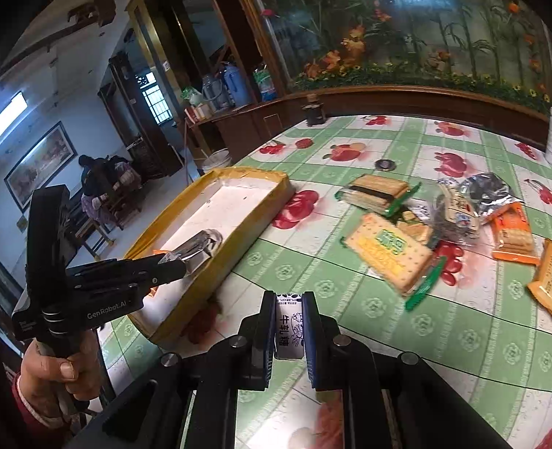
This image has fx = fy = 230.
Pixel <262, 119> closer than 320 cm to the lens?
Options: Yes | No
Yes
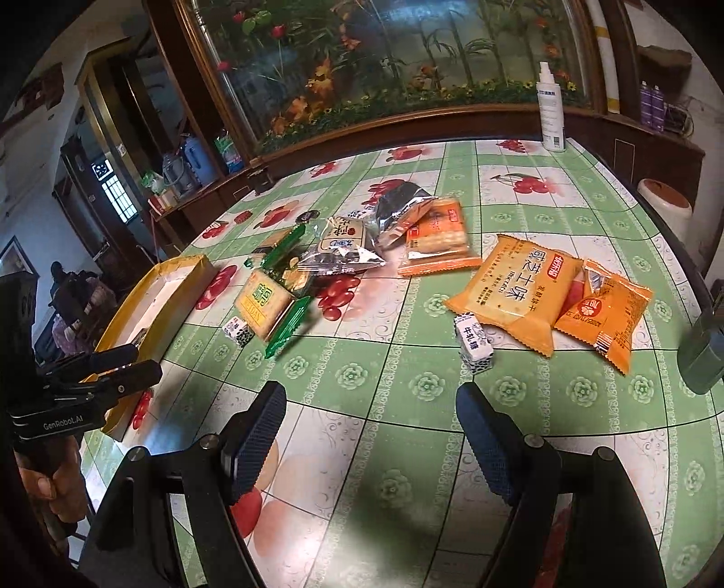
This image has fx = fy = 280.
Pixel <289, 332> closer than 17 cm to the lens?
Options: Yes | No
No
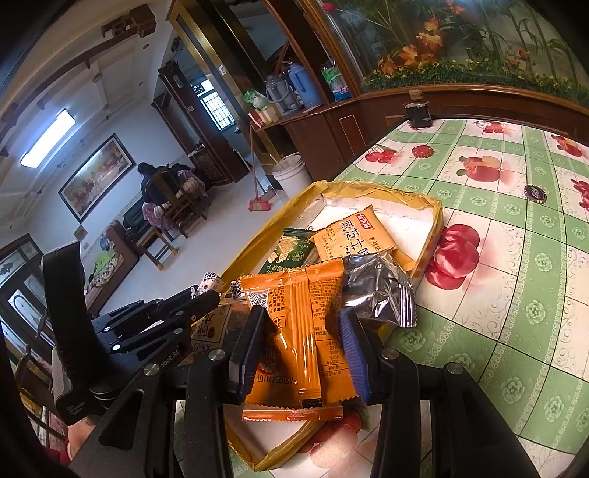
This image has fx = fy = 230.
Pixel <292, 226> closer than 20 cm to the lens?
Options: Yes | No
No
